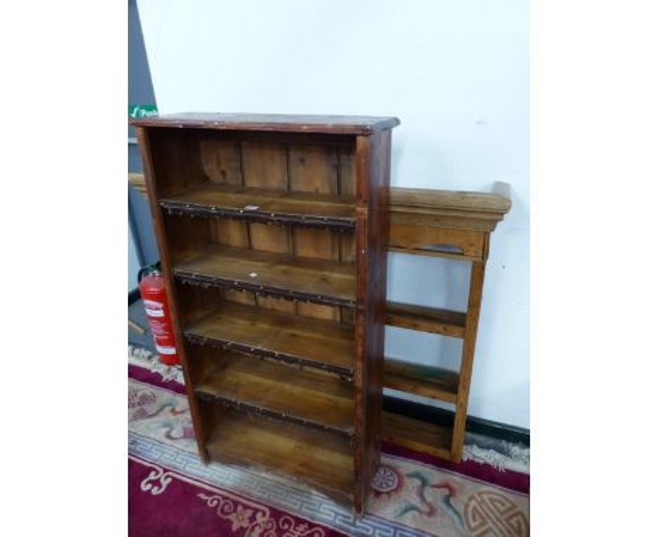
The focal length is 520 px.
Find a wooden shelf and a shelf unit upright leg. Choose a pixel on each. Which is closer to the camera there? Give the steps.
Wooden shelf: pixel (266, 205), depth ≈ 163.2 cm
Shelf unit upright leg: pixel (467, 354), depth ≈ 192.2 cm
Comparison: 163.2 < 192.2
Answer: wooden shelf
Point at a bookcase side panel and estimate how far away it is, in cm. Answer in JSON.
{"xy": [369, 305], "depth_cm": 160.8}
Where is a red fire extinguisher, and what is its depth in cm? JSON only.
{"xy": [158, 314], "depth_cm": 267.9}
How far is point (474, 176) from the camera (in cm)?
181.0
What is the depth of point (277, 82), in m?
1.941
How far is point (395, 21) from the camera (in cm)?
170.7
